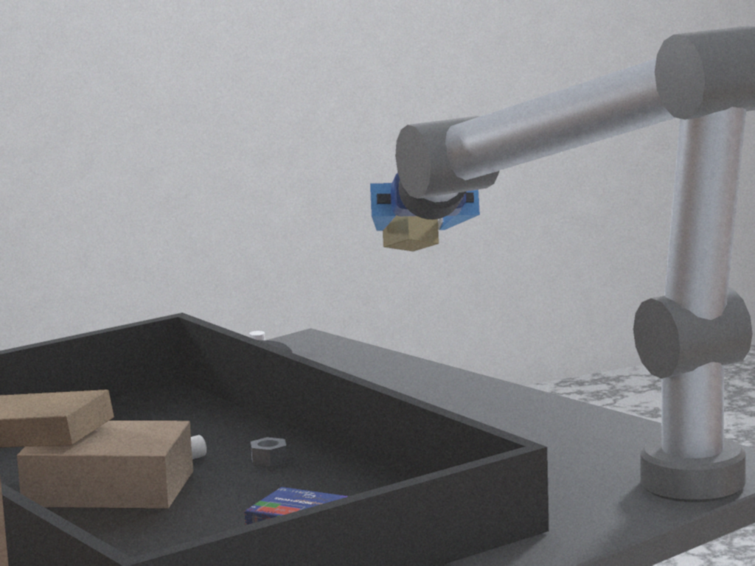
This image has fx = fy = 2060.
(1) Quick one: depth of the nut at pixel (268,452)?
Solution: About 1.91 m.
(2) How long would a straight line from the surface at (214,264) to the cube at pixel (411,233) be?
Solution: About 2.63 m.
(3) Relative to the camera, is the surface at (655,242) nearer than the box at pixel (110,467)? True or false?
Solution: False.
